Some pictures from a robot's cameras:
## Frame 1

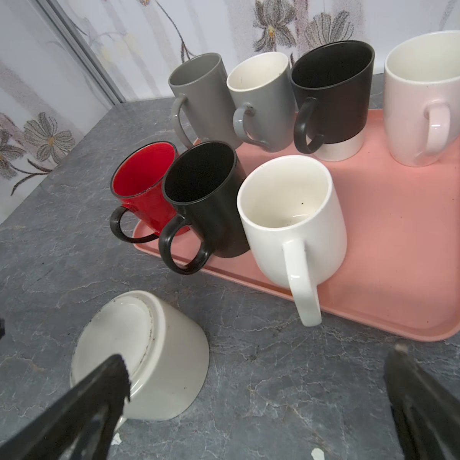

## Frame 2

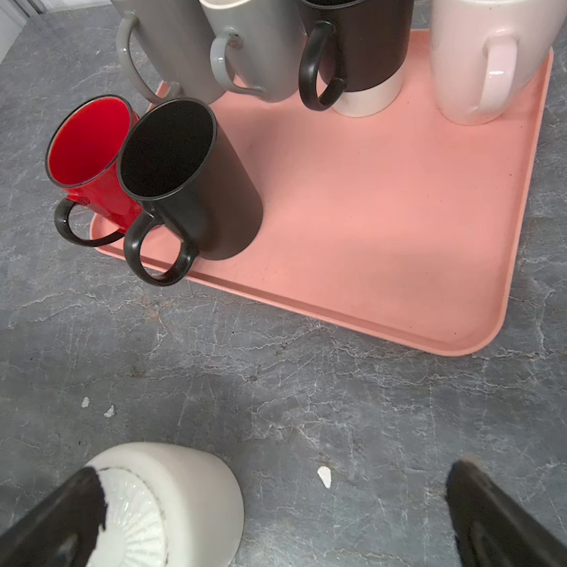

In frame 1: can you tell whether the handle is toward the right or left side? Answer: right
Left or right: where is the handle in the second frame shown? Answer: left
